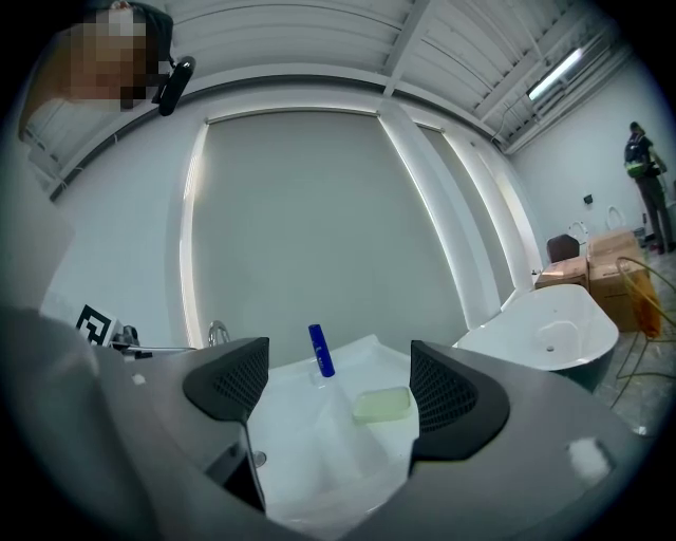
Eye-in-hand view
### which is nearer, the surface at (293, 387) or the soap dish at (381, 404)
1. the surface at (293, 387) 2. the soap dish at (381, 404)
2.

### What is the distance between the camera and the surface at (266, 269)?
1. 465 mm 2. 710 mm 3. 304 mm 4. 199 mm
2.

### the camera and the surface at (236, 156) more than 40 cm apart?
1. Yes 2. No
1.

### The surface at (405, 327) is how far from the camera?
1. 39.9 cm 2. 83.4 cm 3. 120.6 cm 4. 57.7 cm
2.

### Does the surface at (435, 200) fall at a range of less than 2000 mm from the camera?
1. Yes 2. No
1.

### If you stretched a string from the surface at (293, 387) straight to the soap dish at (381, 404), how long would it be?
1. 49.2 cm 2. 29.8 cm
2.

